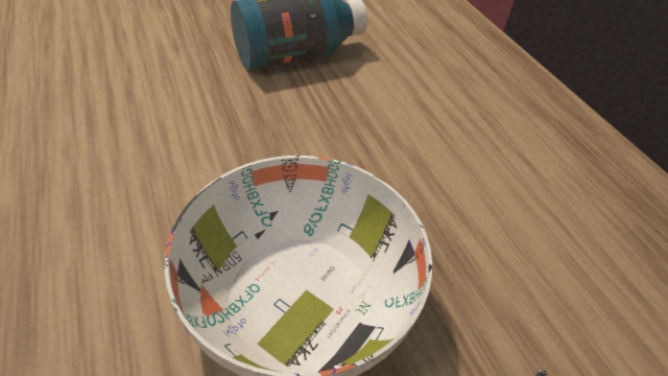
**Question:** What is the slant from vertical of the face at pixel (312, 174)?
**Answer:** 10 degrees

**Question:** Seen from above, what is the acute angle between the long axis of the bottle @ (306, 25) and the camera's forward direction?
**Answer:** 61 degrees

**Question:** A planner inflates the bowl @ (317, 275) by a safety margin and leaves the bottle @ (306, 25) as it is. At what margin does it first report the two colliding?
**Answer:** 14.2 cm

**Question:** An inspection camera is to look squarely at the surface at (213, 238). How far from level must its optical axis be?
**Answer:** 32 degrees

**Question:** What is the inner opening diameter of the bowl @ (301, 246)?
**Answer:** 12.2 cm

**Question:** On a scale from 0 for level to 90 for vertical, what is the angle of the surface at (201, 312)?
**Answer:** 54 degrees

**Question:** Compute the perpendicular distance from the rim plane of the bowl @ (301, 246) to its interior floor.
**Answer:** 4.6 cm

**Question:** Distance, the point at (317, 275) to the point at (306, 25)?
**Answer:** 21.2 cm

